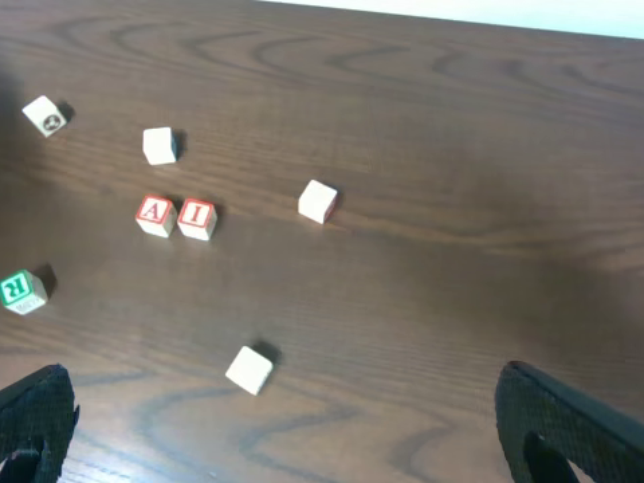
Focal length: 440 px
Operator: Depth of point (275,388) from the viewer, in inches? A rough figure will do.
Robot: 16
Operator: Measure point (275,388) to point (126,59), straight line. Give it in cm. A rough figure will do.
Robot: 47
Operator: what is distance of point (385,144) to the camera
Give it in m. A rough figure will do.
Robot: 0.53
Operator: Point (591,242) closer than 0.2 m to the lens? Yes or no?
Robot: No
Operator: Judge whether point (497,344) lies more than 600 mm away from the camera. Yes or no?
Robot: No
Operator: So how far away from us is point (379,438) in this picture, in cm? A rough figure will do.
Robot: 39
